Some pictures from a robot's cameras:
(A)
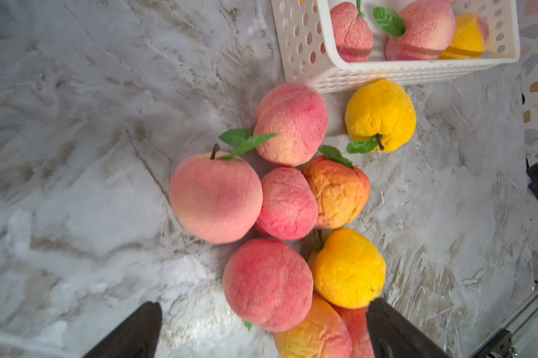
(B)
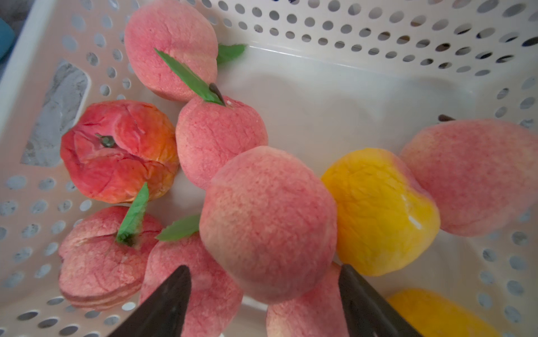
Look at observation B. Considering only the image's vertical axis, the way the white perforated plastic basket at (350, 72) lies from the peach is up.
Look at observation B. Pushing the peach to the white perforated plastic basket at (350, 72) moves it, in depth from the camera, farther
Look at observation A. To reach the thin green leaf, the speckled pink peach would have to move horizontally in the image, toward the right.
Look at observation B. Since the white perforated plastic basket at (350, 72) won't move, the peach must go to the right in the image to meet it.
